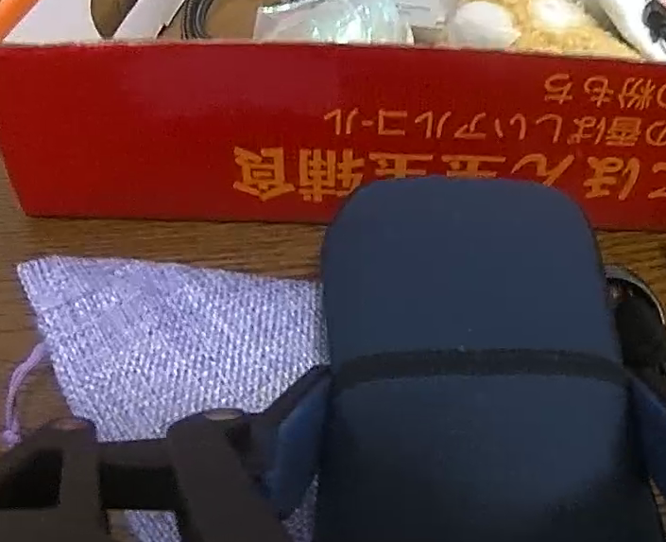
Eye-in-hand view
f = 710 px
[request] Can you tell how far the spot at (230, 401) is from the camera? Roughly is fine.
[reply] In this image, the depth of the spot at (230, 401) is roughly 17 centimetres.
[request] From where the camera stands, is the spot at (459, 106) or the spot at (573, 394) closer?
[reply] Out of the spot at (459, 106) and the spot at (573, 394), closest to the camera is the spot at (573, 394).
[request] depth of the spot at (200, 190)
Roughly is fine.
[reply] The depth of the spot at (200, 190) is 23 centimetres.
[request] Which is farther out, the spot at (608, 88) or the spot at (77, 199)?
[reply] Of the pair the spot at (608, 88) and the spot at (77, 199), the one farther out is the spot at (77, 199).
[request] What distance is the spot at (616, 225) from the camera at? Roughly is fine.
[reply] The photo places the spot at (616, 225) at a depth of 23 centimetres.
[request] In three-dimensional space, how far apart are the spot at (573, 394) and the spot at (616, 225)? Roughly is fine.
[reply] In the real scene, the spot at (573, 394) and the spot at (616, 225) are separated by 12 centimetres, point to point.
